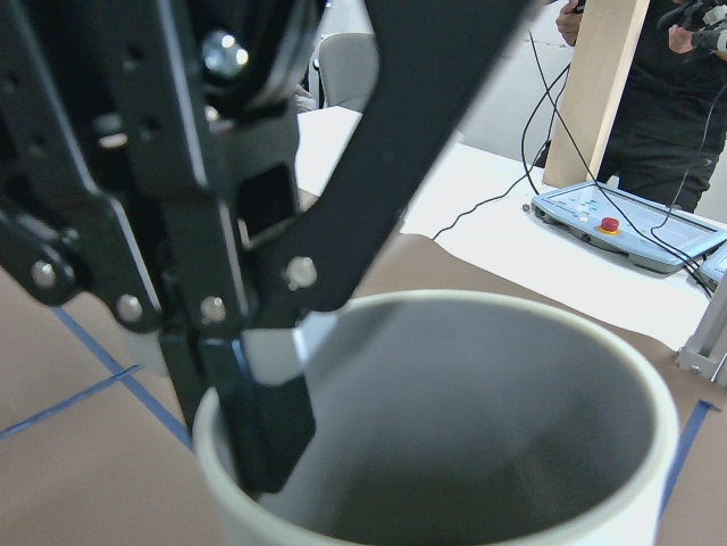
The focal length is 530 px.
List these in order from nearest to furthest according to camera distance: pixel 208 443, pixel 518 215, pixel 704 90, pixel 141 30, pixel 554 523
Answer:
pixel 141 30 → pixel 208 443 → pixel 554 523 → pixel 518 215 → pixel 704 90

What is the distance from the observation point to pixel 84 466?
385 millimetres

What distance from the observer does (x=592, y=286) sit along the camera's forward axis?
83.3 centimetres

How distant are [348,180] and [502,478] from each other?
9.6cm

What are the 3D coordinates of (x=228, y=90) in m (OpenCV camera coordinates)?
(-0.022, -0.029, 0.085)

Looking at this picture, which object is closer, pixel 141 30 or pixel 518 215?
pixel 141 30

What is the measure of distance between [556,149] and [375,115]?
1.17 metres

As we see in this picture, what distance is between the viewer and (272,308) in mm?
99

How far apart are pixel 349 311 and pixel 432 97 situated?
0.07m

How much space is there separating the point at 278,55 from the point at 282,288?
0.04 m

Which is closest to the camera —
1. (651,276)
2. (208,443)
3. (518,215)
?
(208,443)

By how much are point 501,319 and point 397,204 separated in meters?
0.06

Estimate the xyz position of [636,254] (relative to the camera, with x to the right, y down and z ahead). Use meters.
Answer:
(0.453, -0.028, 0.875)

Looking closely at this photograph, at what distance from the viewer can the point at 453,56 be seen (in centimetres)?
7.0

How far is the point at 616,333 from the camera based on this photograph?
55.1 centimetres

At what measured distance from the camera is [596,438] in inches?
4.37

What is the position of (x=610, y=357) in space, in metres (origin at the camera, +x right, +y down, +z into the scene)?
(0.049, 0.017, 0.106)

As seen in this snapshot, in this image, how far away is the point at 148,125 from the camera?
0.272 feet

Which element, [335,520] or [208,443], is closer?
[208,443]

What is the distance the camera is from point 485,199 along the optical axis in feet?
3.62

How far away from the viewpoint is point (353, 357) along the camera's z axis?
132 millimetres

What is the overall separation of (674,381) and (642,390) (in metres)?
0.47
